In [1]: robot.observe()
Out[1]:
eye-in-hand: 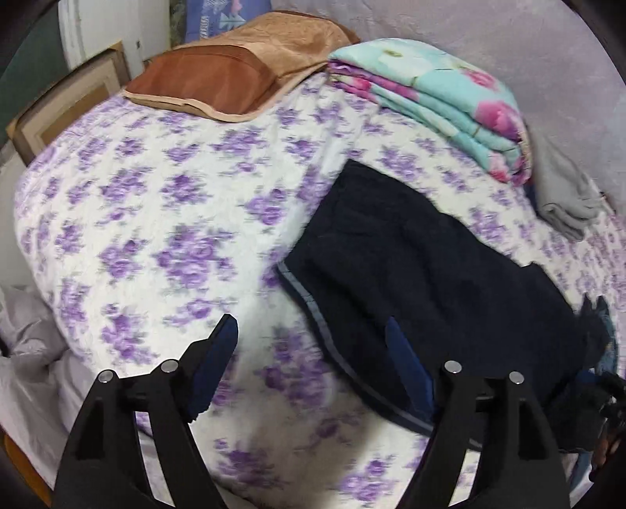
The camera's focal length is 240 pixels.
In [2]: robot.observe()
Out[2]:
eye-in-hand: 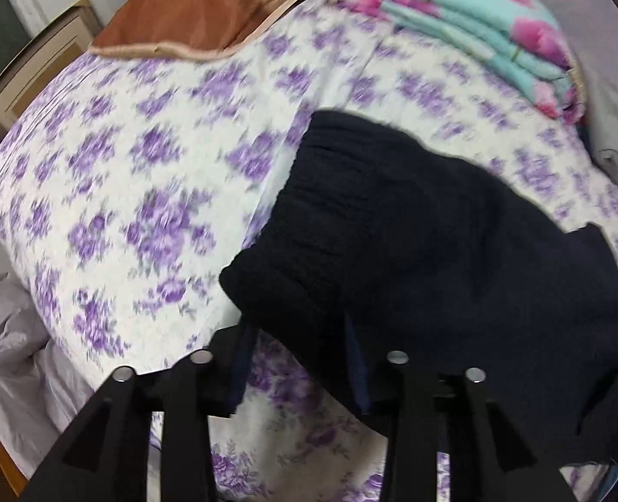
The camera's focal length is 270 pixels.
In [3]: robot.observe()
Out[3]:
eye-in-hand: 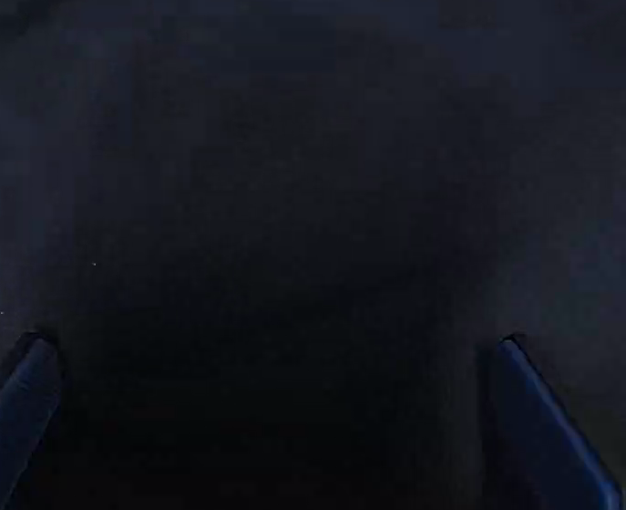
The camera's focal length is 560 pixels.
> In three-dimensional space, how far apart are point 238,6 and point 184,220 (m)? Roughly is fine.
0.05 m
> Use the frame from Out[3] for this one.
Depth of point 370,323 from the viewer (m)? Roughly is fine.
0.11 m
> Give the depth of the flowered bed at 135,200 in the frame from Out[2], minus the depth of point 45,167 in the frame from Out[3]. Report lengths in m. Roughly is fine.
0.08 m
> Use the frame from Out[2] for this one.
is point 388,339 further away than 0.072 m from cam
yes
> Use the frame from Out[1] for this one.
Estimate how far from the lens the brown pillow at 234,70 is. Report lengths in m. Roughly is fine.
0.29 m
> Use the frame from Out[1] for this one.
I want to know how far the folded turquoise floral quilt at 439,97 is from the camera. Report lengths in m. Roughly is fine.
0.32 m
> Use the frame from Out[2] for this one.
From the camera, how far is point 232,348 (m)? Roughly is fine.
0.09 m
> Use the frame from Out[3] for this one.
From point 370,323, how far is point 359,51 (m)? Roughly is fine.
0.06 m
